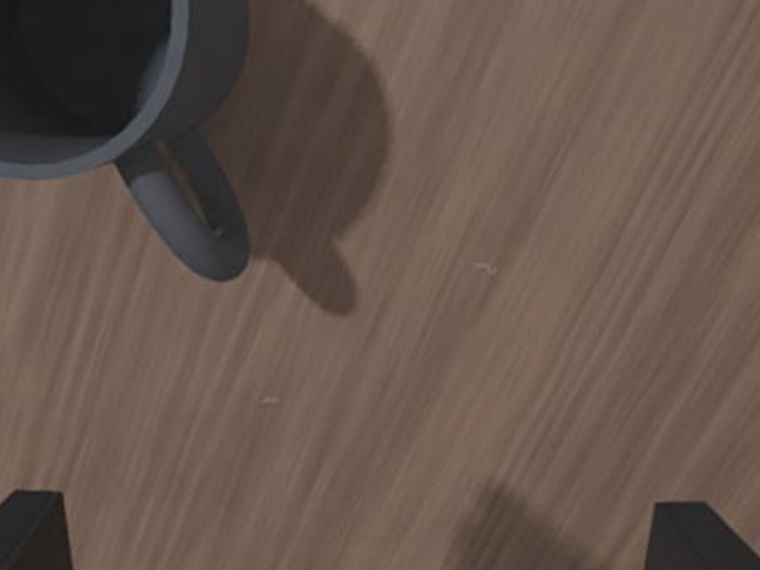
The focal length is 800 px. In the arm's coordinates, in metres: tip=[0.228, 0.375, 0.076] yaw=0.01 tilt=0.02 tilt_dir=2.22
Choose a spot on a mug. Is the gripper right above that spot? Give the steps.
Mug: at (63, 63)
Where the gripper would land: (366, 268)
Error right in the picture: about -0.084 m
Error up in the picture: about 0.058 m
Picture right, in the arm's axes = (cos(yaw), sin(yaw)) = (cos(0.01), sin(0.01)) = (1.000, 0.010)
Picture up, in the arm's axes = (-sin(yaw), cos(yaw)) = (-0.010, 1.000)
Move = error right * picture right + error up * picture up = -0.084 * (1.000, 0.010) + 0.058 * (-0.010, 1.000) = (-0.085, 0.057) m
Goal = tip + move = (0.228, 0.375) + (-0.085, 0.057) = (0.143, 0.432) m
Length of the move = sqrt((-0.085)^2 + 0.057^2) = 0.102 m
Lined up (within 0.02 m)? 0.102 >= 0.02, so no
